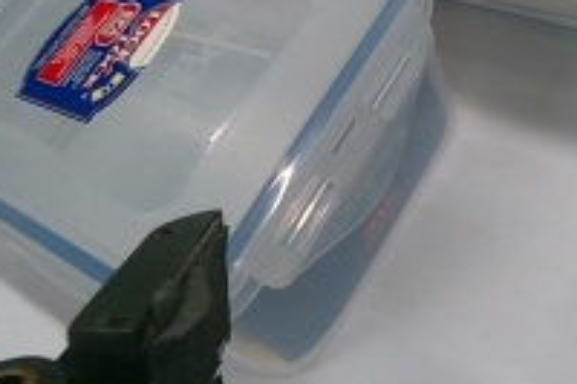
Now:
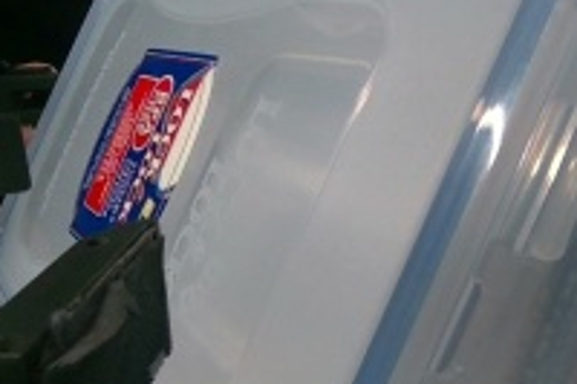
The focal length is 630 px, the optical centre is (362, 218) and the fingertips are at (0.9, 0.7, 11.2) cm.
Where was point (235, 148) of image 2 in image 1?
[201, 47]
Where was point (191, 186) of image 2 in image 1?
[162, 66]
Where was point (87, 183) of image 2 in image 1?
[39, 65]
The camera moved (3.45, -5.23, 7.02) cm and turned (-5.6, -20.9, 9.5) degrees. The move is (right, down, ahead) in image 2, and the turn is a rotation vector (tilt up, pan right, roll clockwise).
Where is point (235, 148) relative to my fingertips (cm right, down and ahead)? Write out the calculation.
In image 1: (201, 47)
Lens distortion: small
Without the rotation = (201, 47) rotated by (5.6, 20.9, -9.5) degrees = (401, -4)
Shift in x = 401 - 235 = 166 px
Pixels from centre = 401 - 362 = 39 px
Depth = (focal length * move right - pixels from centre * move ahead) / shift = (630 * 3.45 - 39 * 7.02) / 166 = (2173.5 - 273.78) / 166 = 1899.72 / 166 = 11.4 cm
Right of the camera = (x - centre x) * depth / focal length = (235 - 362) * 11.4 / 630 = -2.3 cm
Down from the camera = (y - centre y) * depth / focal length = (148 - 218) * 11.4 / 630 = -1.3 cm
Offset = (right, down, depth) - fingertips = (-2.3, -1.3, 11.4) - (0.9, 0.7, 11.2) = (-3.2, -2.0, 0.2) cm
Between the fingers? maybe
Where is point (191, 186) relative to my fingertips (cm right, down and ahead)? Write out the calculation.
In image 1: (162, 66)
Lens distortion: small
Without the rotation = (162, 66) rotated by (5.6, 20.9, -9.5) degrees = (369, 24)
Shift in x = 369 - 191 = 178 px
Pixels from centre = 369 - 362 = 7 px
Depth = (focal length * move right - pixels from centre * move ahead) / shift = (630 * 3.45 - 7 * 7.02) / 178 = (2173.5 - 49.14) / 178 = 2124.36 / 178 = 11.9 cm
Right of the camera = (x - centre x) * depth / focal length = (191 - 362) * 11.9 / 630 = -3.2 cm
Down from the camera = (y - centre y) * depth / focal length = (186 - 218) * 11.9 / 630 = -0.6 cm
Offset = (right, down, depth) - fingertips = (-3.2, -0.6, 11.9) - (0.9, 0.7, 11.2) = (-4.1, -1.3, 0.7) cm
Between the fingers? maybe
